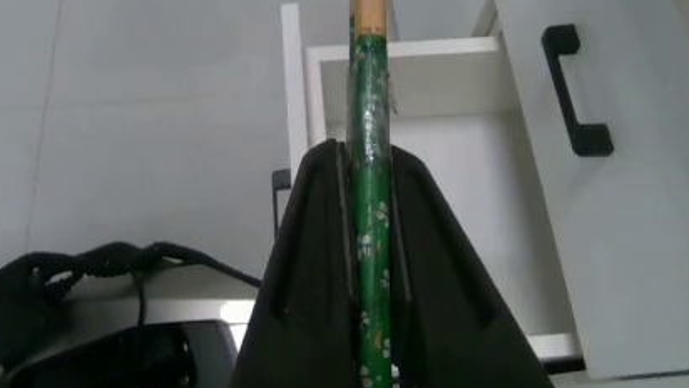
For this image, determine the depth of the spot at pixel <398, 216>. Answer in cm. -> 10.5 centimeters, roughly.
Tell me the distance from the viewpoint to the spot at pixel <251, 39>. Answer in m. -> I'd estimate 1.167 meters.
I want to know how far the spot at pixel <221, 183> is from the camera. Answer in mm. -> The depth is 1056 millimeters.
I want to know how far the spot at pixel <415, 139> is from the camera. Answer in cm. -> Its depth is about 68.0 centimeters.
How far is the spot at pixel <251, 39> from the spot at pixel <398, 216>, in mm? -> Best guess: 1134 millimeters.
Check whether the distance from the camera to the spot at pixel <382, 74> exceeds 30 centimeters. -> No
